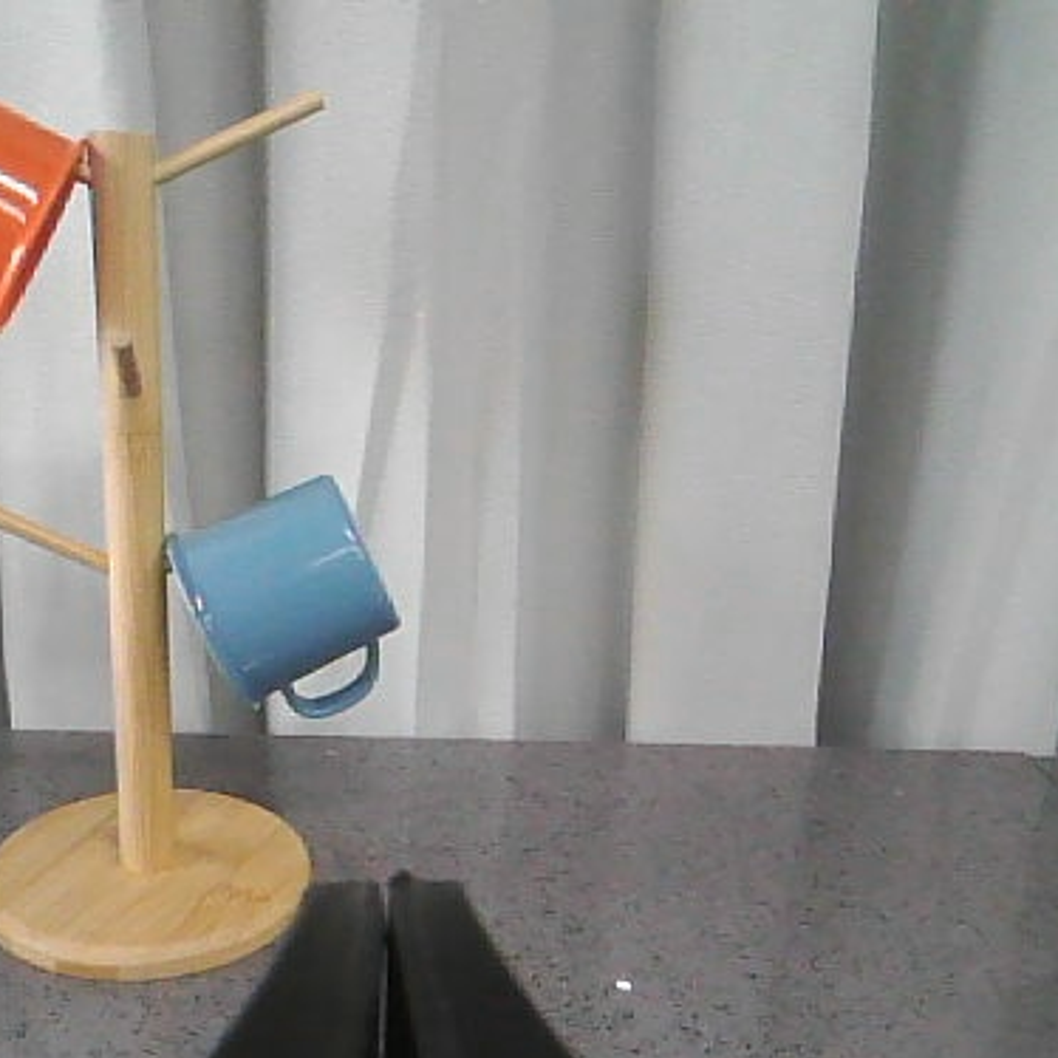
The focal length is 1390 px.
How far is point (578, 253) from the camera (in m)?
0.636
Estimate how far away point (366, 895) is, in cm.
11.0
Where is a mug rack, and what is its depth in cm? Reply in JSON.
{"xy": [151, 878], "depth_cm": 55.5}
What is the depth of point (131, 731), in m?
0.537
